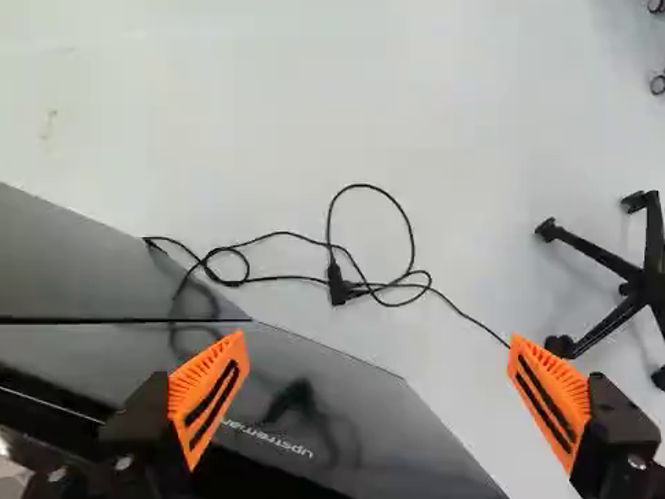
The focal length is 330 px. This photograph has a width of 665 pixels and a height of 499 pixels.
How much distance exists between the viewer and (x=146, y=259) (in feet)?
2.681

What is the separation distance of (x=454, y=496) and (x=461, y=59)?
52.41 inches

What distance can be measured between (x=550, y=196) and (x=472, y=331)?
1.776ft

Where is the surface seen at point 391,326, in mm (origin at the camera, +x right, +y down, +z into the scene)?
(181, 239, 971)

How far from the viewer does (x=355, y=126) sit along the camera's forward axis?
1.120 metres

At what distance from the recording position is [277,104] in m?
1.148

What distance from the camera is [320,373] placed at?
52.1 centimetres

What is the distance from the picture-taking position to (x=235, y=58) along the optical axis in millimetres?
1192

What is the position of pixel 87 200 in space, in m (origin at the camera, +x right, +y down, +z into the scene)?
(-0.735, -0.143, 1.104)

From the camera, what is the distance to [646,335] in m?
0.923

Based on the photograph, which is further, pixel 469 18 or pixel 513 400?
pixel 469 18

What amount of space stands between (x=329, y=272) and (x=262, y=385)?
2.182ft

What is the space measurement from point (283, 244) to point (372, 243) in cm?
27.5

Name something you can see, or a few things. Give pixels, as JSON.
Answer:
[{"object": "looped black cord", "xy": [407, 243]}]

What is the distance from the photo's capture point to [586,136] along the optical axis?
1084 mm

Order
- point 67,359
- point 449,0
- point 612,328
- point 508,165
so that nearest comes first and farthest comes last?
point 67,359, point 612,328, point 508,165, point 449,0

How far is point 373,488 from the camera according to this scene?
204 millimetres

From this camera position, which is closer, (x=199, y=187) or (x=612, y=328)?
(x=612, y=328)
